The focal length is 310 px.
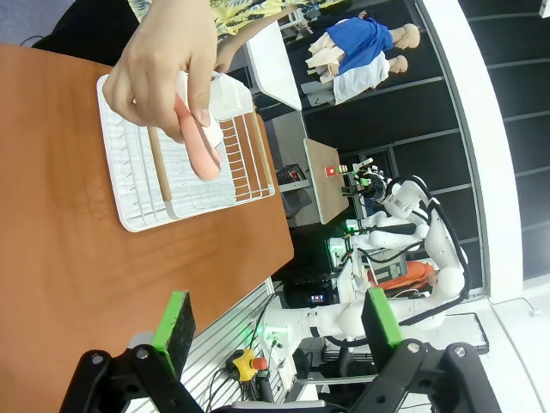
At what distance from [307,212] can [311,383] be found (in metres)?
1.909

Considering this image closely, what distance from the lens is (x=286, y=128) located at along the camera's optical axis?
171.69 inches

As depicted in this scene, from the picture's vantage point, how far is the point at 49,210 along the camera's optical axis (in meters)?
0.377

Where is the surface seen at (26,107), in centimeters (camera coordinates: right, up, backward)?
(-38.0, 15.9, -34.8)

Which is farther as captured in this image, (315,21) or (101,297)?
(315,21)

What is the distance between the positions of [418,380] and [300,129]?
4976 millimetres

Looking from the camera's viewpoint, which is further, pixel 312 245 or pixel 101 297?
pixel 312 245

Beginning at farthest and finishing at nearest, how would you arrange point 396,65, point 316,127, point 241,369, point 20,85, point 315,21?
point 316,127 → point 315,21 → point 396,65 → point 241,369 → point 20,85

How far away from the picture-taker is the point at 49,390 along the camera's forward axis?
0.299m

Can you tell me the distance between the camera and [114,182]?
49.4 centimetres

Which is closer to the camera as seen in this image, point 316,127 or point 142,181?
point 142,181

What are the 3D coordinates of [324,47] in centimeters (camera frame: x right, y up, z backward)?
(29.8, 98.2, -168.2)

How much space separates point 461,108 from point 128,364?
16.660 ft

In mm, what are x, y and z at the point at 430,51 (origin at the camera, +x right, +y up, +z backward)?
(2442, 2501, -3996)

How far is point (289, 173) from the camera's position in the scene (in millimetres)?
2580

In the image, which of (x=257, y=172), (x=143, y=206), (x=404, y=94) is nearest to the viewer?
(x=143, y=206)

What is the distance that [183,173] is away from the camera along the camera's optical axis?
27.56 inches

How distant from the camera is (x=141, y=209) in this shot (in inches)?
20.89

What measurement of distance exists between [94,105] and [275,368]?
102.3 centimetres

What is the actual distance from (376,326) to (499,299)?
5.348m

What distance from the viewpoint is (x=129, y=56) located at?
231 mm

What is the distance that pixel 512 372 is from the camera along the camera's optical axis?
2.269 metres

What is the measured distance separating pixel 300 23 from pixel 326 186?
7.974 ft
